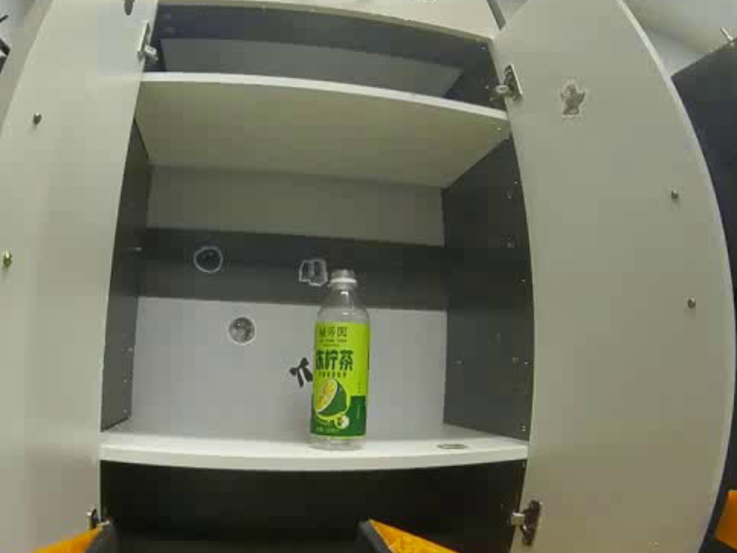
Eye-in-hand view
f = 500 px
> For the log: distance between the point at (112,425) and the point at (34,211)? In mm, please. Answer in a sentence.
It comes to 390 millimetres.
> Which is closer to where the photo was taken from, the cabinet near (319,124) or the point at (19,488)? Answer in a sentence.
The point at (19,488) is closer.
> is the point at (112,425) further away than 900 millimetres from cam
Reply YES or NO.
NO
> Is the point at (133,130) less than 1000 millimetres out from the lens? Reply YES or NO.
YES
> How far is the point at (61,90) from where the picture was taken? In mm, please. Tell me briefly.
About 231 millimetres from the camera.
> I want to know how far the point at (489,16) is from the cabinet near (319,124). In mm, please. Tell me briefly.
Roughly 339 millimetres.
